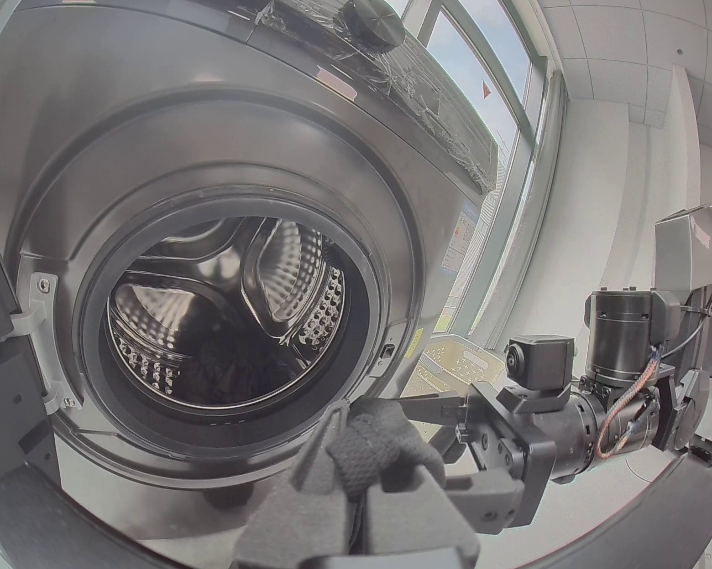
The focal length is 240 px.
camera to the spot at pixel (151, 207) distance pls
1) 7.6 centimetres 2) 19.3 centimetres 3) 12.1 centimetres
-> 3
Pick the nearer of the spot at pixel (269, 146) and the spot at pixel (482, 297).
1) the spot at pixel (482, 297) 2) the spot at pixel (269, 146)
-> 2
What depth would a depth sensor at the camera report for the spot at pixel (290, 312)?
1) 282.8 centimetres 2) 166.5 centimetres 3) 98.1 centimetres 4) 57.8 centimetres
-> 4
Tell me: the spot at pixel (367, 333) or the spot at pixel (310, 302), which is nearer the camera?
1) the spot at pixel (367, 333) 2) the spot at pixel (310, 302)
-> 1
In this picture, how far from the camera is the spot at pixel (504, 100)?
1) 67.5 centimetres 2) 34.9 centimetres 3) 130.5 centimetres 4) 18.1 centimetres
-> 3
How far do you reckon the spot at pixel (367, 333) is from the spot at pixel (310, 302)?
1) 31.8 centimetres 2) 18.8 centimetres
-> 1
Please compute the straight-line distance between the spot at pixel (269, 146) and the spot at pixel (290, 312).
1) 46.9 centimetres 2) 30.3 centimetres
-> 1
